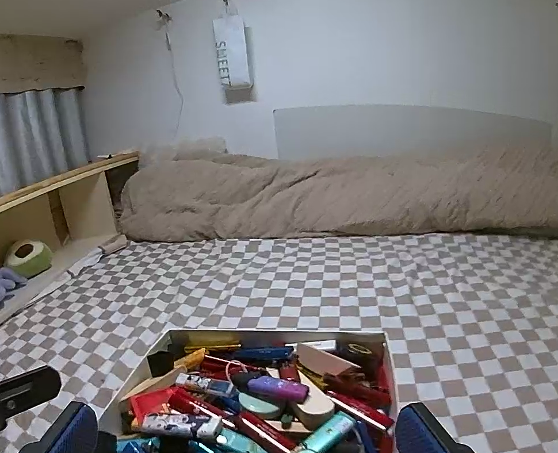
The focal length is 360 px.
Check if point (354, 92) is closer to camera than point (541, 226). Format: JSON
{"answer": false}
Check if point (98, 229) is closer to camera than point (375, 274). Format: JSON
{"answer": false}
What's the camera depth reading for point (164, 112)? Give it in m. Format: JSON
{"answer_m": 1.41}
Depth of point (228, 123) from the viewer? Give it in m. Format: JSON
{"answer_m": 1.39}
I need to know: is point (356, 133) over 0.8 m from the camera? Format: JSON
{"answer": true}
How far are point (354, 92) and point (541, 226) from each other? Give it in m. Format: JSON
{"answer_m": 0.80}
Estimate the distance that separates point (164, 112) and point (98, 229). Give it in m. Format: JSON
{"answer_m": 0.56}
